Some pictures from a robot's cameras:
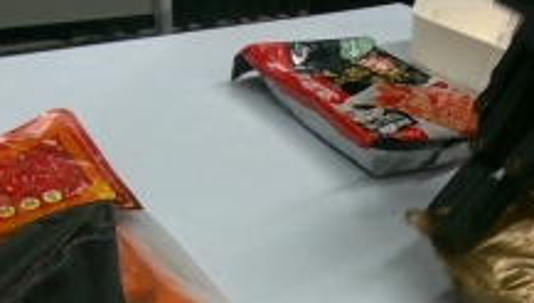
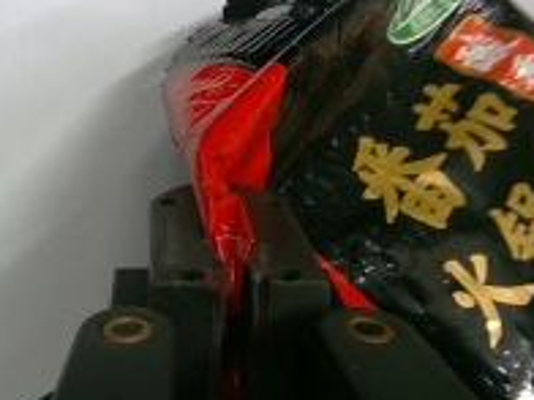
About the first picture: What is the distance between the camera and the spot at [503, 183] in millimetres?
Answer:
About 226 millimetres
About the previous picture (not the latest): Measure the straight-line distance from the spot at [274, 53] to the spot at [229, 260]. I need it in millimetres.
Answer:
About 232 millimetres
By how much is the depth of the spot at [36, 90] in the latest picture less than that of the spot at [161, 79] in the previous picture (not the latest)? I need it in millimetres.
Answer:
326 millimetres
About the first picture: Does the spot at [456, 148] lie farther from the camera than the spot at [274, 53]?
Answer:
No
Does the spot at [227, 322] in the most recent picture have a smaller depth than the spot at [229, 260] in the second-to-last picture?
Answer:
Yes
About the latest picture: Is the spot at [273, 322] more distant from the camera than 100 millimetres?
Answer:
No
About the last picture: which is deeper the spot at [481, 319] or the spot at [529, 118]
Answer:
The spot at [529, 118]
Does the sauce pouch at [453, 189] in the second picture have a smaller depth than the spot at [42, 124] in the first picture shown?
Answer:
Yes
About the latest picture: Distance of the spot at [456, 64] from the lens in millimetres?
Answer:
About 145 millimetres
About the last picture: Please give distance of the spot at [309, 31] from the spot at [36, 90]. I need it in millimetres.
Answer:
About 70 millimetres
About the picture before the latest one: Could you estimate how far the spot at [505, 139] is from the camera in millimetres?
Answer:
About 244 millimetres
